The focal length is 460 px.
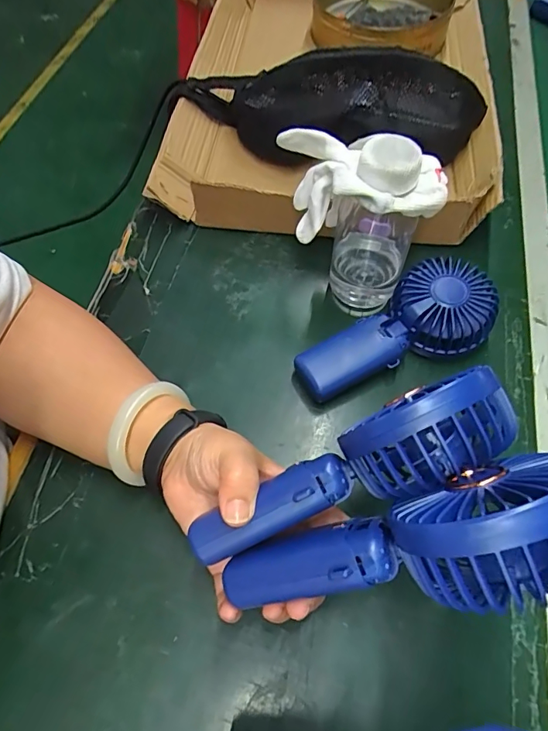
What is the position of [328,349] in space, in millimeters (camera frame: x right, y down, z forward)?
(45, -13, 377)

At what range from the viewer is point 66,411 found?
12.81 inches

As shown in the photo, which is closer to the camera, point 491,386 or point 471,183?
point 491,386

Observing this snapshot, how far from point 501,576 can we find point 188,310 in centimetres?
33.4

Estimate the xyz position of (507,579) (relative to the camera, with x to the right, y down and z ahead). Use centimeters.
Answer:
(8.8, 8.1, 17.3)

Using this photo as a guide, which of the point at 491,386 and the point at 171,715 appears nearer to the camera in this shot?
the point at 491,386

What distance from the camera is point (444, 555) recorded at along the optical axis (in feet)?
0.592

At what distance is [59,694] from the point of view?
0.960 feet

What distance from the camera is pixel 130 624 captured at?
0.309 m

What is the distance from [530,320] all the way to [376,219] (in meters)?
0.172

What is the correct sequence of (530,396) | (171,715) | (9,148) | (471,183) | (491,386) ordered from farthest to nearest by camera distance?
(9,148)
(471,183)
(530,396)
(171,715)
(491,386)

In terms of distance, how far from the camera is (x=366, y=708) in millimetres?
290

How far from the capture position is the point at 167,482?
302mm

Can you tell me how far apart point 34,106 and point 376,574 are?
1.876 meters

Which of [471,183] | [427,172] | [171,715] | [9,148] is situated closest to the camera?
[171,715]

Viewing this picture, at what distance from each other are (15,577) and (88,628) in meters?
0.065

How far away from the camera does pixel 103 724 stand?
0.283 meters

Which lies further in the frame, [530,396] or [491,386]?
[530,396]

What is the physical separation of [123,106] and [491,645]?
173.6 centimetres

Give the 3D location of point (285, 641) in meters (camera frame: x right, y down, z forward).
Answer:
(0.007, 0.183, 0.304)

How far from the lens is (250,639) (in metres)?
0.305

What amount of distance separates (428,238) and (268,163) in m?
0.205

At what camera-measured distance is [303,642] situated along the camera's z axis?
303 millimetres
